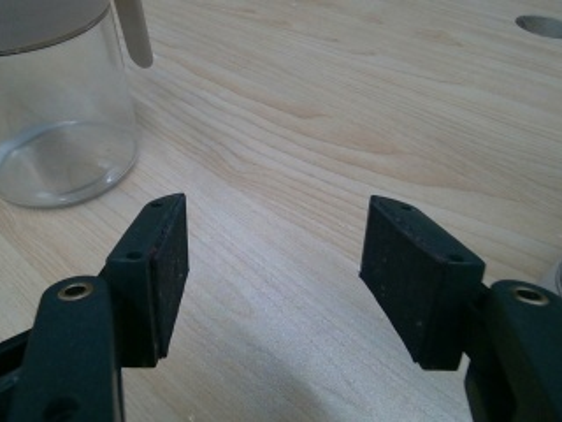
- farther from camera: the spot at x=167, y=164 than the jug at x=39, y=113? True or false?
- true
